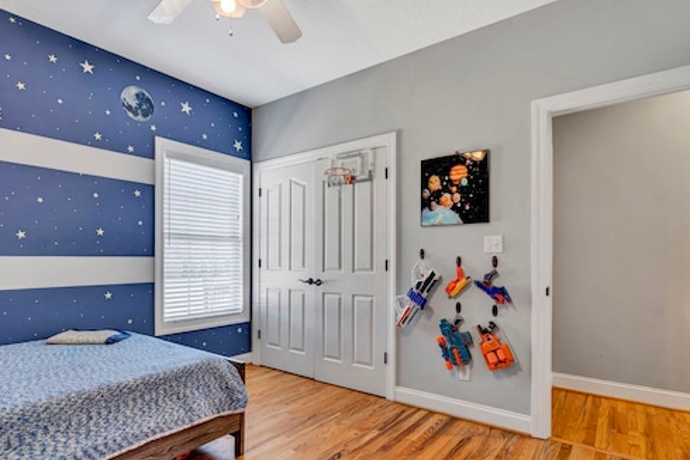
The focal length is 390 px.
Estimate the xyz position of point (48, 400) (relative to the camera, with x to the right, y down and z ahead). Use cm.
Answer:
(-122, 70, 153)

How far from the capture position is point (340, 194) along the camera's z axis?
340 cm

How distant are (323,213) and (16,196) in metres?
2.20

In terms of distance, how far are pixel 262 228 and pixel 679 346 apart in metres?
3.56

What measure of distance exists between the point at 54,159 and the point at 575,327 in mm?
4243

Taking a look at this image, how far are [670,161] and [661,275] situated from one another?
851 millimetres

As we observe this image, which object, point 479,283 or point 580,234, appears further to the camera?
point 580,234

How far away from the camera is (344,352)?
332 centimetres

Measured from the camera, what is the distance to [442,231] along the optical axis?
2858 millimetres

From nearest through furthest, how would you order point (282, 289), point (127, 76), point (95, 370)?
1. point (95, 370)
2. point (127, 76)
3. point (282, 289)

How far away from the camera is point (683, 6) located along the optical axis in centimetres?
216

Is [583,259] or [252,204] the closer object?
[583,259]

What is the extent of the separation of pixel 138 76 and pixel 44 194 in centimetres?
122

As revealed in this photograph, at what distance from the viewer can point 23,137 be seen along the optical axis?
2.53 m

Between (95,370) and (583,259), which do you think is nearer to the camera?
(95,370)

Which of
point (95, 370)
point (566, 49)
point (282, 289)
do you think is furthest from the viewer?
point (282, 289)

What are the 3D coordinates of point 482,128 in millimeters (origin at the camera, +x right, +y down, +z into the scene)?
(934, -689, 2752)

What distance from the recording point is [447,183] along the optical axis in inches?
112

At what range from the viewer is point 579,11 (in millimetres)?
2442

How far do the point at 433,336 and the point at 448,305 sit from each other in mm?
269

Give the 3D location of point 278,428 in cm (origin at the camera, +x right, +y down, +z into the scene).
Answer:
(-44, 131, 250)

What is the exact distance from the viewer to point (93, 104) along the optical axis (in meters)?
2.89

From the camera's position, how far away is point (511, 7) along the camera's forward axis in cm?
255
